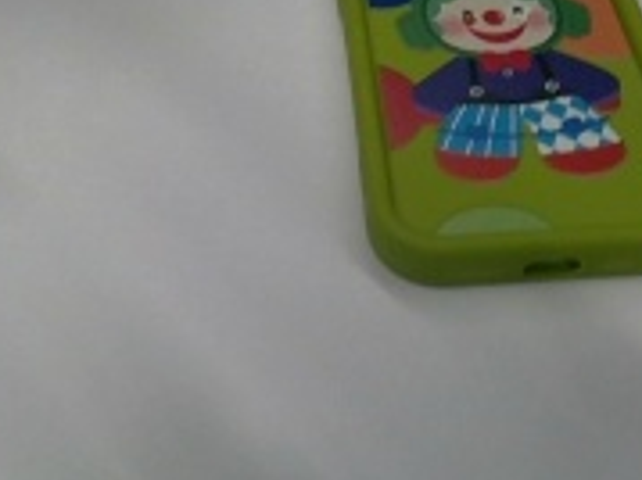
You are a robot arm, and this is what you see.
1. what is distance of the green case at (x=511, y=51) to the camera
19.8cm
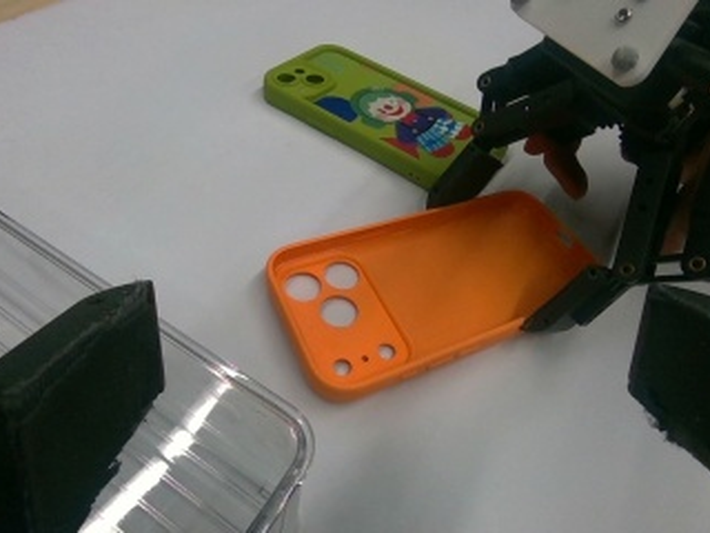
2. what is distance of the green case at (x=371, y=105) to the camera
29.5cm
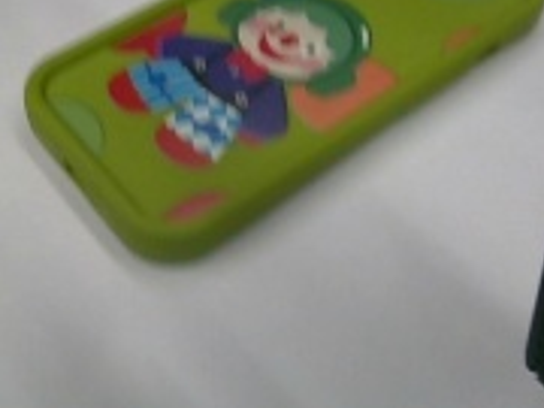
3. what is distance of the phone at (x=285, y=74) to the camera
18.4cm
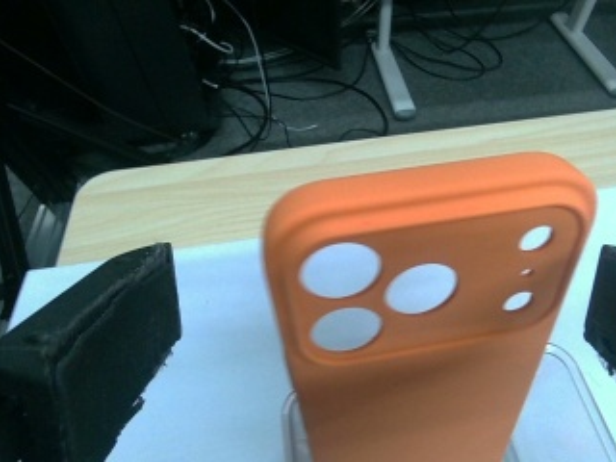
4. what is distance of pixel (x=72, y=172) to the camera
117.5cm
